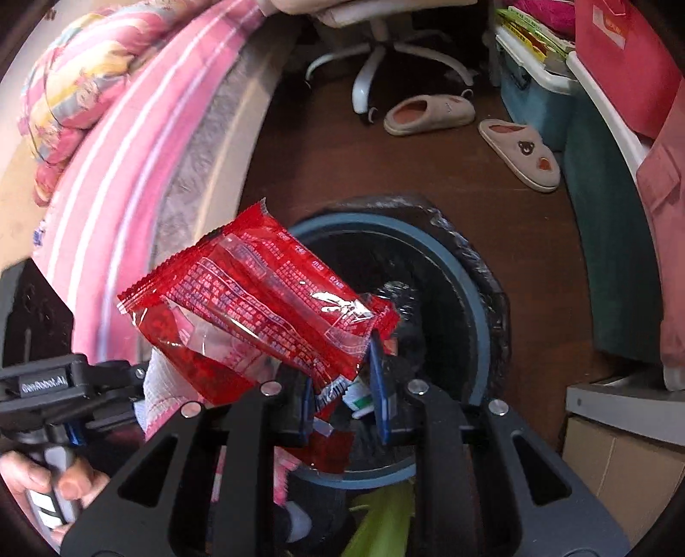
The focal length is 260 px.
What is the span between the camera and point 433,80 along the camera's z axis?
2.146 ft

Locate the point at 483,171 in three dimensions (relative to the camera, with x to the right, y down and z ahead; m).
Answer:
(0.340, -0.252, 0.537)

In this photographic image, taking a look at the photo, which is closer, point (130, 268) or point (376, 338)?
point (376, 338)

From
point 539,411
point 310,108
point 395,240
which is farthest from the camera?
point 310,108

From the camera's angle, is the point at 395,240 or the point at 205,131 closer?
the point at 395,240

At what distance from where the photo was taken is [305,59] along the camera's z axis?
896 mm

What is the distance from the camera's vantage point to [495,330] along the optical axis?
0.636ft

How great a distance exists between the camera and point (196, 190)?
40.7cm

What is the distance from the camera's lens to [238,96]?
0.490 m

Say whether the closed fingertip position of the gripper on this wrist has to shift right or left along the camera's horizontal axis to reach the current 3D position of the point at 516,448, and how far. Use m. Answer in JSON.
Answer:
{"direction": "right", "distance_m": 0.050}

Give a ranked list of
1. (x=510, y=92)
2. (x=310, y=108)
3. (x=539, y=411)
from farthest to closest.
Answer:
1. (x=310, y=108)
2. (x=510, y=92)
3. (x=539, y=411)

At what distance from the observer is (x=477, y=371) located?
0.189m

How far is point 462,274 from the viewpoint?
21.3 centimetres

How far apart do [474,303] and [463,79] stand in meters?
0.736

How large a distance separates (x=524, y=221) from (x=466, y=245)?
40.8 cm

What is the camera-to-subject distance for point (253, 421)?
0.062 m

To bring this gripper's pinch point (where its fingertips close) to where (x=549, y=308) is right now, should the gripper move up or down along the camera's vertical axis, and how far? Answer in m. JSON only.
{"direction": "down", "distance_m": 0.032}

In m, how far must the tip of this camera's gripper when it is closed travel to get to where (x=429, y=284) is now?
0.163

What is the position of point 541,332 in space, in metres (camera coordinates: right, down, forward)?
(0.402, 0.116, 0.414)

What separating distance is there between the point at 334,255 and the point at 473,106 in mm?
629

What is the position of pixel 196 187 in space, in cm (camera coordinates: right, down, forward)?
(-26.7, -16.0, 40.6)

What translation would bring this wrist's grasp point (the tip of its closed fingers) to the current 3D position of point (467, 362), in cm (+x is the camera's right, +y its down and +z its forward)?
(11.2, 4.2, 8.3)

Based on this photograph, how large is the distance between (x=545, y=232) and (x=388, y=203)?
1.516 ft

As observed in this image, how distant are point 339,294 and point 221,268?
57 mm

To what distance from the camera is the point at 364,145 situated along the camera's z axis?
25.97 inches

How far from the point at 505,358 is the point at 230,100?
676mm

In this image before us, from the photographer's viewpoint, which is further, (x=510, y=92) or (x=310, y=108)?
(x=310, y=108)
